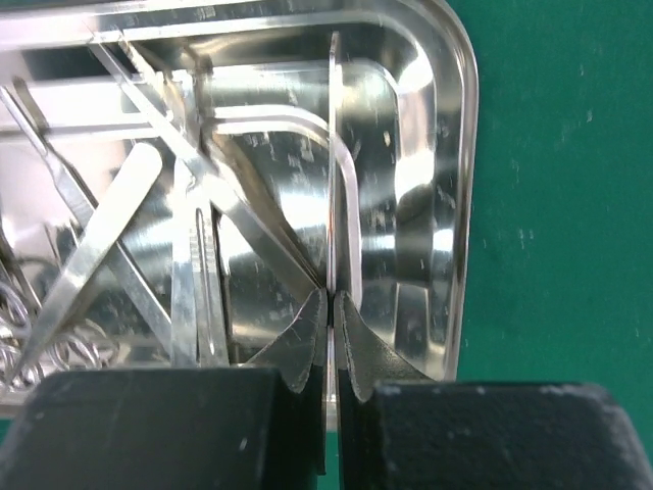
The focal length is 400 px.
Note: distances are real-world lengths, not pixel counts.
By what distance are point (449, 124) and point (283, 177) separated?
57mm

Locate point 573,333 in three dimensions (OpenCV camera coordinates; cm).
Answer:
(9.3, 3.2, 15.4)

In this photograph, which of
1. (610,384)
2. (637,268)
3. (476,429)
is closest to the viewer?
(476,429)

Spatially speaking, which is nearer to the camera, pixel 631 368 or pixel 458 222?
pixel 458 222

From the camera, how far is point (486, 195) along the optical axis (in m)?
0.135

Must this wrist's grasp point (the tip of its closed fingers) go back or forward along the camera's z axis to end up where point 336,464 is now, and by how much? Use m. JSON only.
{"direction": "forward", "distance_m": 0.045}

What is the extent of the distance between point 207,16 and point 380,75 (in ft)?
0.177

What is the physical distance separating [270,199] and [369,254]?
0.041 m

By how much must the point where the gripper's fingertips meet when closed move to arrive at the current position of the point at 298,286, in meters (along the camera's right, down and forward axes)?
(-0.013, -0.004, 0.005)

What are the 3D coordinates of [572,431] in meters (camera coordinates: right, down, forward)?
(0.019, 0.014, 0.031)

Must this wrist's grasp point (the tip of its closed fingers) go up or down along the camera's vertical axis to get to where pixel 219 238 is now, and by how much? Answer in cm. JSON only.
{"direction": "up", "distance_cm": 2.3}

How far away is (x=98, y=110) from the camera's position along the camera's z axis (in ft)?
0.440

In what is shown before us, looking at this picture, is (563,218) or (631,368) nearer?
(563,218)

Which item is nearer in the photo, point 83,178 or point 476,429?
point 476,429

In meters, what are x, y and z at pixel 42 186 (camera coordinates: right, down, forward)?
(-0.109, -0.024, 0.147)

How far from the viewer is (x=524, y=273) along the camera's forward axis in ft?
0.477

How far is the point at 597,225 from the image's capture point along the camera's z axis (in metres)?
0.136

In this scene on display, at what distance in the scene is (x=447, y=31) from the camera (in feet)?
0.367

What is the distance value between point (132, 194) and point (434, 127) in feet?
0.353

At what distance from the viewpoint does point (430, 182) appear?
0.132 m

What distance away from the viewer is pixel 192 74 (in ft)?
0.415

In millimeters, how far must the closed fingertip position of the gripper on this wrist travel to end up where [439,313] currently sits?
41

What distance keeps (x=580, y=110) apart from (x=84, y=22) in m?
0.155

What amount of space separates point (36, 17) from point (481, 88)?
13.9cm

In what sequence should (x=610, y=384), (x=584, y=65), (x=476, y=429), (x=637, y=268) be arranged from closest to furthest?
1. (x=476, y=429)
2. (x=584, y=65)
3. (x=637, y=268)
4. (x=610, y=384)

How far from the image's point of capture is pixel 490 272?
0.481 ft

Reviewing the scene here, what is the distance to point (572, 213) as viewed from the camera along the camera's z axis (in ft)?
0.443
